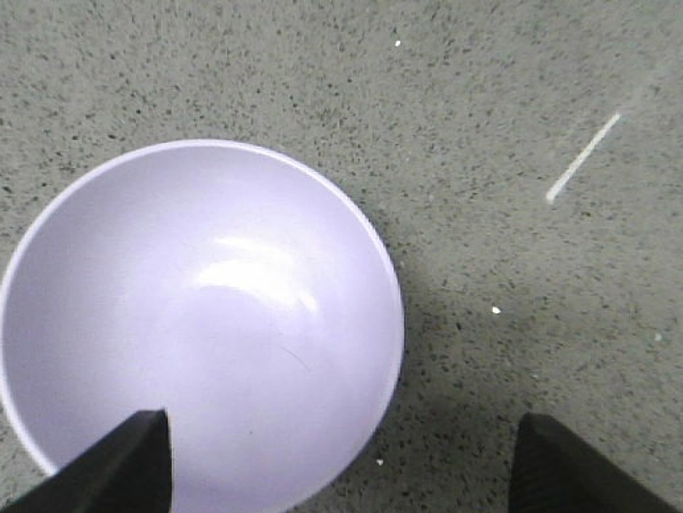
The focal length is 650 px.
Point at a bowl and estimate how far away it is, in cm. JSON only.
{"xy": [202, 280], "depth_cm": 26.7}
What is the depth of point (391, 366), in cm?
22.1
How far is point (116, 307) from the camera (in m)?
0.254
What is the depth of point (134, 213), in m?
0.245
